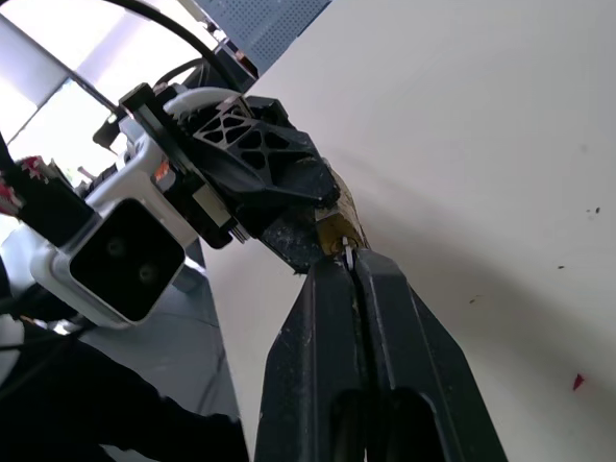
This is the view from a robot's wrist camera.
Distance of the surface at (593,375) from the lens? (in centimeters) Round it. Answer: Approximately 15 centimeters.
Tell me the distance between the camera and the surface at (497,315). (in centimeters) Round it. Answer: Close to 19 centimeters.
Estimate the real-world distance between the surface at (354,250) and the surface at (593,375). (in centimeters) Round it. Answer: Straight line: 13 centimeters.
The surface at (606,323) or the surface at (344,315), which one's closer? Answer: the surface at (344,315)
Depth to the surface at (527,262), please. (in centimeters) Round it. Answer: Depth: 20 centimeters.
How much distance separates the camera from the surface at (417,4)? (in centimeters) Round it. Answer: 44 centimeters.
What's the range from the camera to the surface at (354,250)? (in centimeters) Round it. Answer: Its depth is about 9 centimeters.
